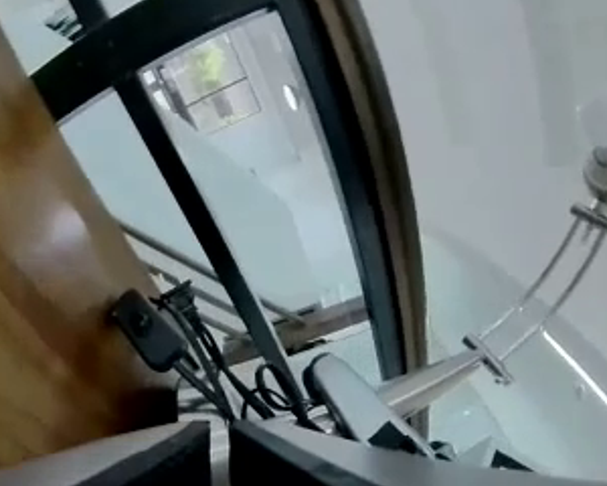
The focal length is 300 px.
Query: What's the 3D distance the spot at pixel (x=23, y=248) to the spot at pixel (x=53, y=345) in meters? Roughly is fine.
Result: It's about 0.06 m.
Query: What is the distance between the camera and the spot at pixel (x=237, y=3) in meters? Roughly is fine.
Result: The spot at pixel (x=237, y=3) sits about 0.25 m away.
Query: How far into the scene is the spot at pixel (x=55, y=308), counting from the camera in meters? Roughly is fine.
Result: It's about 0.12 m away.
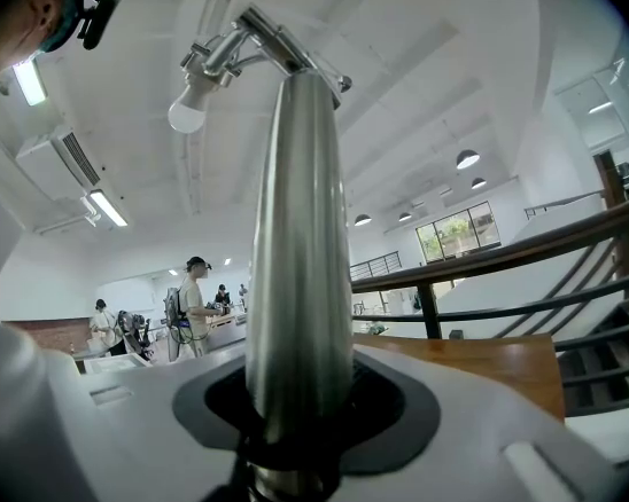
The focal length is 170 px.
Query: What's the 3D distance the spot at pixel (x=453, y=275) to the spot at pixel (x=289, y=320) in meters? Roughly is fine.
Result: It's about 0.73 m.
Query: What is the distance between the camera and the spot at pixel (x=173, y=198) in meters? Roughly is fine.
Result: The spot at pixel (x=173, y=198) sits about 2.91 m away.
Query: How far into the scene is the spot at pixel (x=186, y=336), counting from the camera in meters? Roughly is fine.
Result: It's about 1.57 m away.
